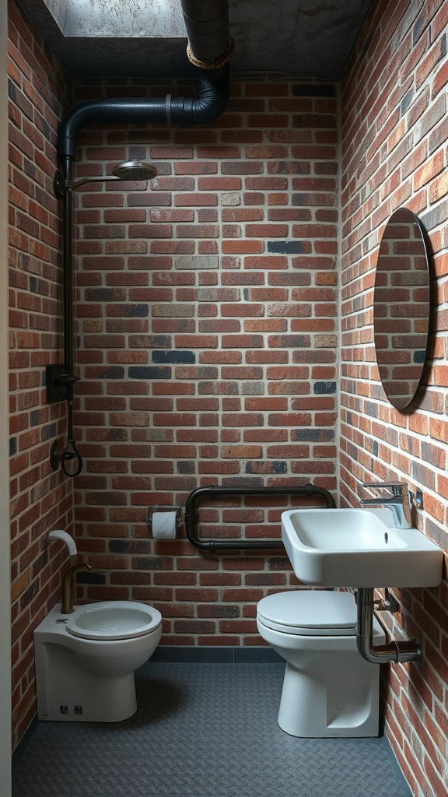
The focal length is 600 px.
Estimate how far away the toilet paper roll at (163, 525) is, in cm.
273.0
